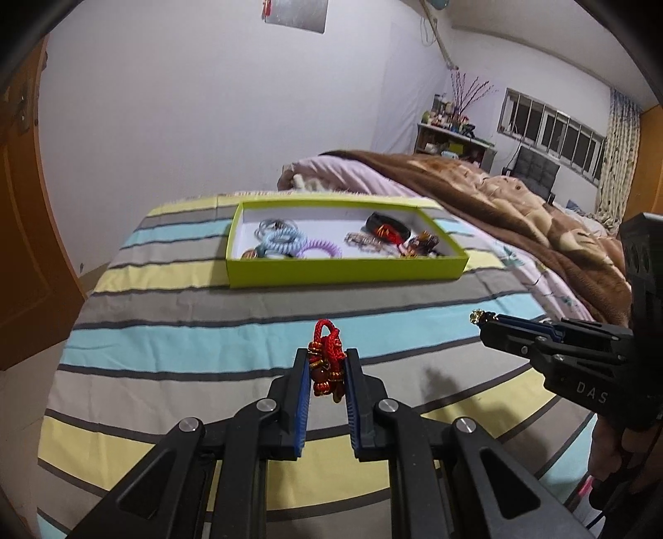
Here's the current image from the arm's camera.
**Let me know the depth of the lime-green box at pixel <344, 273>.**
10.1 inches

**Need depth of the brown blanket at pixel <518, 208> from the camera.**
27.8 inches

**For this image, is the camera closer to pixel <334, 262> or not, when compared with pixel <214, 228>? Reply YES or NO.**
YES

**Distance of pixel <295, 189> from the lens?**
28.6 inches

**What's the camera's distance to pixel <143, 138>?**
29.3 inches

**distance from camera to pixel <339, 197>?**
17.7 inches

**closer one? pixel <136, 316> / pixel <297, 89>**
Pixel <136, 316>

